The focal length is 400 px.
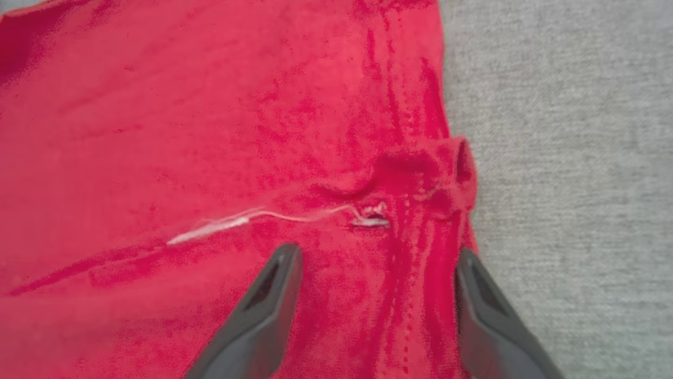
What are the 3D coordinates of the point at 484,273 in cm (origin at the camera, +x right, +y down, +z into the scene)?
(3.4, 1.9, 9.0)

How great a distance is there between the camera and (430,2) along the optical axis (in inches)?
5.30

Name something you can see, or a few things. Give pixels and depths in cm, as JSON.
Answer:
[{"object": "stitched hem", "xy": [408, 90], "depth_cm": 12.2}]

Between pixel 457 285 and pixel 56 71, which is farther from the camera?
pixel 56 71

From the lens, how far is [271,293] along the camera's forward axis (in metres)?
0.09

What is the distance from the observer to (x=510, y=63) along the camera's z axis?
0.12 metres

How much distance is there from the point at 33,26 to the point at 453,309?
0.731ft

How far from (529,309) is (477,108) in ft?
0.20

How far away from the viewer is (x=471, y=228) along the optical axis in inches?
4.08

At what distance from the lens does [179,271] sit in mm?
123

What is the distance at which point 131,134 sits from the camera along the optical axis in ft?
0.51

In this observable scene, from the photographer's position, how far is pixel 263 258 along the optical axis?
11.6 cm

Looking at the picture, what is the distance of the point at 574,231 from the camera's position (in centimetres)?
9.6

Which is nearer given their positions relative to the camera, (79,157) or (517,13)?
(517,13)

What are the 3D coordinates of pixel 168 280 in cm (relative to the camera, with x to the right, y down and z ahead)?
(-5.1, 2.8, 12.2)

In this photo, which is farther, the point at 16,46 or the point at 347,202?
the point at 16,46

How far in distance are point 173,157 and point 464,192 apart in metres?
0.10

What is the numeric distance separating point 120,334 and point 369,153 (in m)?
0.09
